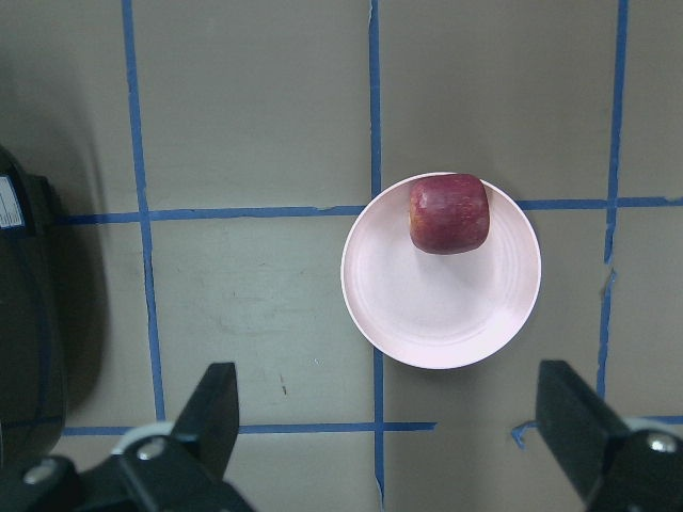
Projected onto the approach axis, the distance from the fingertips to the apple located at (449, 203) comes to 29 cm.
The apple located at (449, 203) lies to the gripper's right.
